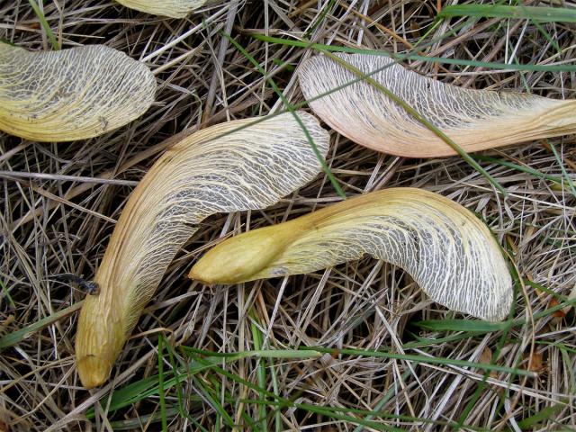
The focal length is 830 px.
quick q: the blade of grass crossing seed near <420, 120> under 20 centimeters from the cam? yes
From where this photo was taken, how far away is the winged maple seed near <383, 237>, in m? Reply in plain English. The camera sees the winged maple seed near <383, 237> at a depth of 0.110 meters.
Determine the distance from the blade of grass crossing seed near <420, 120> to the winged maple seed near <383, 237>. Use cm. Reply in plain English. As the crow flies, the blade of grass crossing seed near <420, 120> to the winged maple seed near <383, 237> is 1.7 centimeters.
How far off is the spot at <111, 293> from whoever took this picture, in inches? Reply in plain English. Along the camera's viewing axis, the spot at <111, 293> is 4.3 inches out.
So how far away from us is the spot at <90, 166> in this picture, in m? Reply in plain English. The distance from the camera to the spot at <90, 166> is 0.116 meters.
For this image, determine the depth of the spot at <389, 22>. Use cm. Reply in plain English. Along the camera's viewing axis, the spot at <389, 22> is 11.9 centimeters out.
